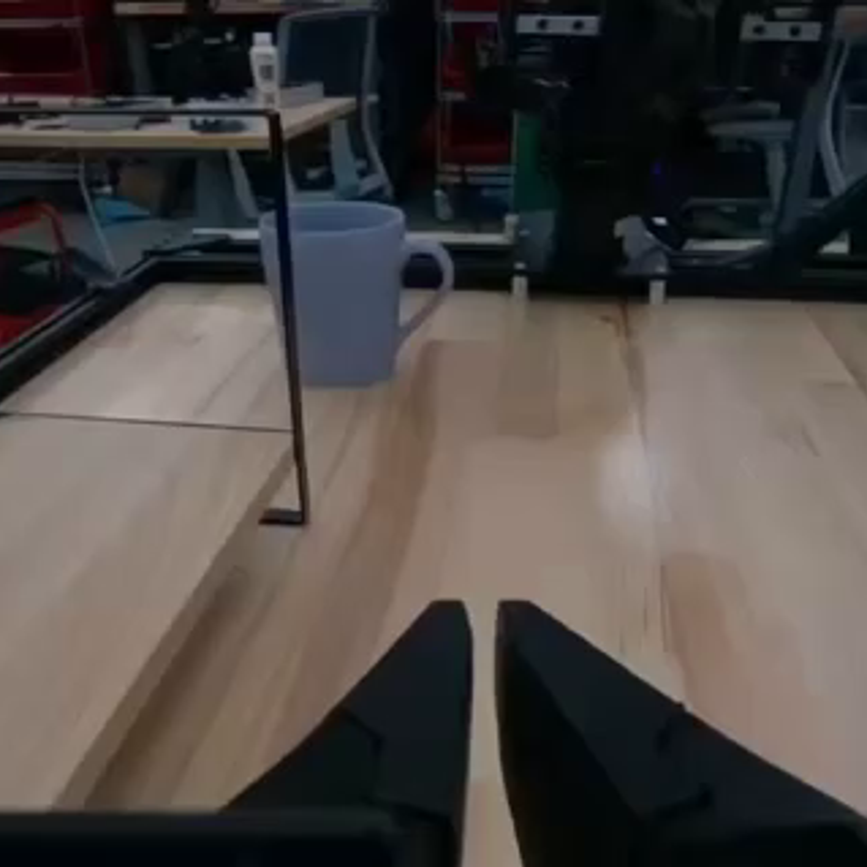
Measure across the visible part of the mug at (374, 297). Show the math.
Real size: about 11.5 cm
Opposite edges: (368, 201), (380, 380)
Apparent size = sqrt((380 - 368)^2 + (380 - 201)^2) = 179 px
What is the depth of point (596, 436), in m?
0.492
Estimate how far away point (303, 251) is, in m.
0.493
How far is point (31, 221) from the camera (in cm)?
352.0
